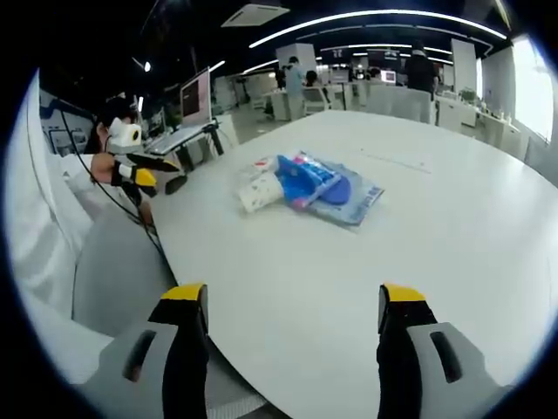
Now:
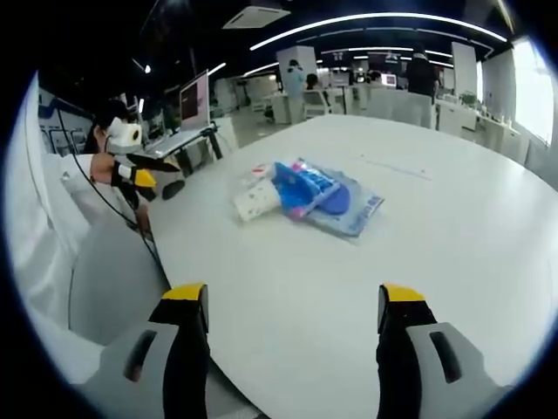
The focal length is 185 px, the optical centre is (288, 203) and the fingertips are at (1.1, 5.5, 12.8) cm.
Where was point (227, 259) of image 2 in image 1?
[232, 250]
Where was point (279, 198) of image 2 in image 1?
[282, 190]
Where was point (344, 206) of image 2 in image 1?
[345, 196]
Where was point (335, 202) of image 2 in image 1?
[336, 192]
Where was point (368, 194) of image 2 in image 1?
[368, 185]
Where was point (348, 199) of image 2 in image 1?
[349, 190]
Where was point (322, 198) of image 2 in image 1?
[324, 189]
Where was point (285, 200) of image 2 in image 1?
[288, 191]
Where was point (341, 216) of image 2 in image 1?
[342, 206]
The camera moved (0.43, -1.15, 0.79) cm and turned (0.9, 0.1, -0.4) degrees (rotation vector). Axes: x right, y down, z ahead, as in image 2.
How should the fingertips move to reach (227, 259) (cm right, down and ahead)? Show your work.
In image 1: (232, 250)
Lens distortion: small
Corrected for the turn = (232, 250) rotated by (-0.9, -0.1, 0.4) degrees = (231, 253)
Disparity in y = 253 - 259 = -6 px, too small to triangulate
Depth ≈ 30.2 cm
Right of the camera ≈ -10.7 cm
Down from the camera ≈ 9.9 cm
Offset = (right, down, depth) - fingertips = (-10.7, 9.9, 30.2) - (1.1, 5.5, 12.8) = (-11.8, 4.4, 17.4) cm
Between the fingers? no
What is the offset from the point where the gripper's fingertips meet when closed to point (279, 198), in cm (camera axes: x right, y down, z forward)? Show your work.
In image 1: (282, 190)
Lens distortion: small
Corrected for the turn = (282, 190) rotated by (-0.9, -0.1, 0.4) degrees = (282, 193)
Disparity in y = 193 - 198 = -5 px, too small to triangulate
Depth ≈ 36.1 cm
Right of the camera = (x - centre x) · depth / focal length = (279 - 288) · 36.1 / 185 = -1.8 cm
Down from the camera = (y - centre y) · depth / focal length = (198 - 203) · 36.1 / 185 = -1.0 cm
Offset = (right, down, depth) - fingertips = (-1.8, -1.0, 36.1) - (1.1, 5.5, 12.8) = (-2.9, -6.5, 23.3) cm
Between the fingers? no
